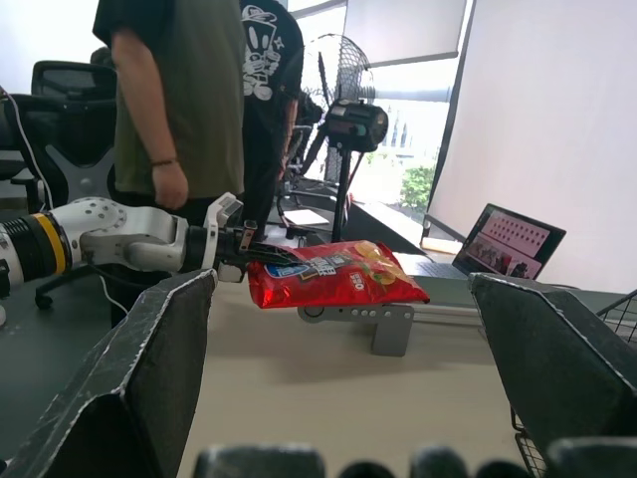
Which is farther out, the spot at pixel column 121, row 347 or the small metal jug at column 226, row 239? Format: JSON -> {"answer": null}
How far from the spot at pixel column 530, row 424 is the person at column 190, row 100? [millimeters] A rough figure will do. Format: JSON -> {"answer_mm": 944}
